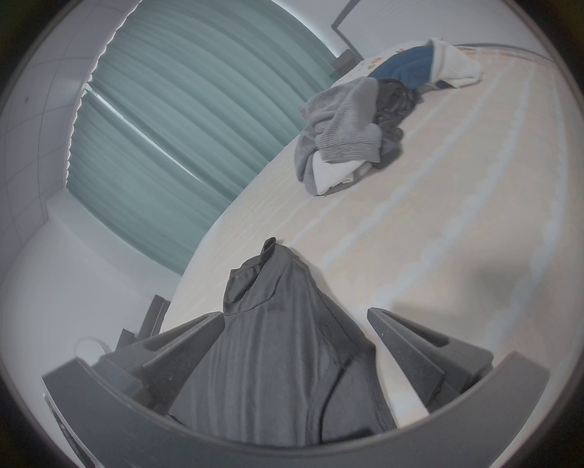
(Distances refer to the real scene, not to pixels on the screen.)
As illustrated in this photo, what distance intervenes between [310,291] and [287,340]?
0.200ft

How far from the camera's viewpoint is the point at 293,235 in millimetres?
272

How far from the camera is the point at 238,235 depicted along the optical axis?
0.52 metres

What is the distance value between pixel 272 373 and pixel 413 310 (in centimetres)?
15.3

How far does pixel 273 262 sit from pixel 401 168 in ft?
0.76

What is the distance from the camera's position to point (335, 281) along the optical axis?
6.38 inches

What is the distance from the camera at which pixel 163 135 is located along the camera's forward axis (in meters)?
1.07

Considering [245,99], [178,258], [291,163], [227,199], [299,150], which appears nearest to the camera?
[299,150]

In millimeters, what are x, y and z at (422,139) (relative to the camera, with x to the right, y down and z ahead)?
(196, -142, 169)

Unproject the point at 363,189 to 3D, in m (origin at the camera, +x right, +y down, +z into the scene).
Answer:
(0.104, -0.065, 0.210)

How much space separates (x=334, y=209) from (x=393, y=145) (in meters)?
0.13

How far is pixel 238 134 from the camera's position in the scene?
1.22m

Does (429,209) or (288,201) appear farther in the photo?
(288,201)

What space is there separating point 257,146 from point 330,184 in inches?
52.71

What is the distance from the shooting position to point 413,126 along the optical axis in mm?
196

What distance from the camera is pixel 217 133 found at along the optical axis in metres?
1.19

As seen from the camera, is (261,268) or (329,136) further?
(261,268)

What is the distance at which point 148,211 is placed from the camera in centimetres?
148.8

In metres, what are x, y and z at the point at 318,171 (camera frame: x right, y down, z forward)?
(0.047, -0.109, 0.262)

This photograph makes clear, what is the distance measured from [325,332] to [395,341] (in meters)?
0.08

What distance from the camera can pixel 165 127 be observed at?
1.03 metres

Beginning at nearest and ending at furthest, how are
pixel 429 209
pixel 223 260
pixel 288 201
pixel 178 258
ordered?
1. pixel 429 209
2. pixel 288 201
3. pixel 223 260
4. pixel 178 258

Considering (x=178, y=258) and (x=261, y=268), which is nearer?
(x=261, y=268)
